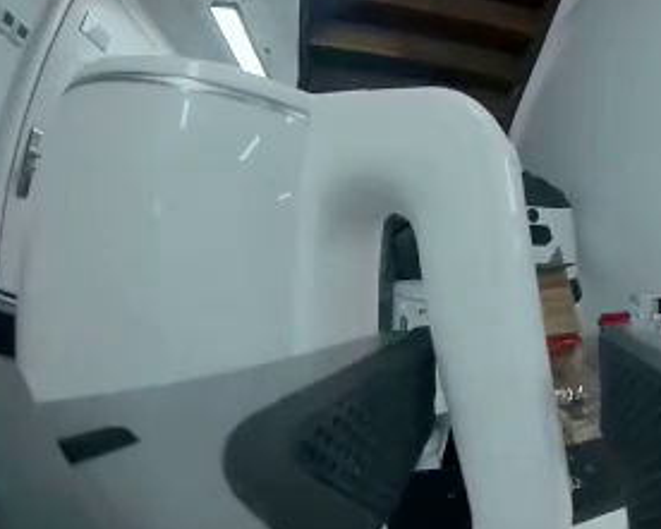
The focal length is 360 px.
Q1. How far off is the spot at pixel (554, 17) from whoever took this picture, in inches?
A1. The depth is 52.7 in.

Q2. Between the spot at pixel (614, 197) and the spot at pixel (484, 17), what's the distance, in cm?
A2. Close to 113.0 cm.

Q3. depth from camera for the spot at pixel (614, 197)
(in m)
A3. Roughly 1.040 m from the viewpoint.

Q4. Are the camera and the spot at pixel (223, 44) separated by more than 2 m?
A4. Yes.

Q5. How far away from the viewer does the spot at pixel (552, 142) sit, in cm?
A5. Roughly 152.9 cm.

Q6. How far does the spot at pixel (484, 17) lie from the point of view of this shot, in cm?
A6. Maybe 140.6 cm.

